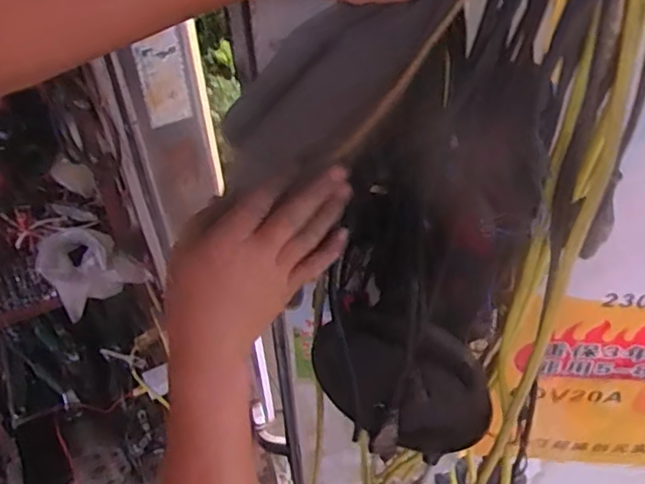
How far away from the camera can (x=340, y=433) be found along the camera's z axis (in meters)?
0.816

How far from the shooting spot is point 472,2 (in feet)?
1.022

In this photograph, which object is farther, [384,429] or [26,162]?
[26,162]

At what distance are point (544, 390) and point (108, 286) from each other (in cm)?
70.1

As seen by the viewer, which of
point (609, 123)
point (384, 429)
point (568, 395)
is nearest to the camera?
point (609, 123)

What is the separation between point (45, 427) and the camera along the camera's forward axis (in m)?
1.184

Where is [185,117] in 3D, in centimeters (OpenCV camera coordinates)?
(-15.7, -14.2, 66.7)

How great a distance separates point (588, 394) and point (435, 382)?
0.304 m

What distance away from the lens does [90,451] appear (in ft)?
3.742

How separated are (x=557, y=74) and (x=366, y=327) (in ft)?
0.790

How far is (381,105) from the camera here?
0.362 metres

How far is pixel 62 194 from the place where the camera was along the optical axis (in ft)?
3.451

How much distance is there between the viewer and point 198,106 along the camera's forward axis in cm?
66.7

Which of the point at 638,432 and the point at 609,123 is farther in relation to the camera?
the point at 638,432

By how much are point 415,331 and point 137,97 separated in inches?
15.58

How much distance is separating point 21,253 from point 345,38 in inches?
35.29

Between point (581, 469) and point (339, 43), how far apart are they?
2.365ft

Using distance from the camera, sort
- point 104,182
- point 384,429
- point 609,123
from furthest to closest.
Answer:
point 104,182 → point 384,429 → point 609,123

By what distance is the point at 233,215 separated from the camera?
0.398 m

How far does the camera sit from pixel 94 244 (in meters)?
1.000

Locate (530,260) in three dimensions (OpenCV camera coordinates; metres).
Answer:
(0.142, 0.013, 0.399)

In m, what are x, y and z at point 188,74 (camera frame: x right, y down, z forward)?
(-0.147, -0.183, 0.640)

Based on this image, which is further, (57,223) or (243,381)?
(57,223)
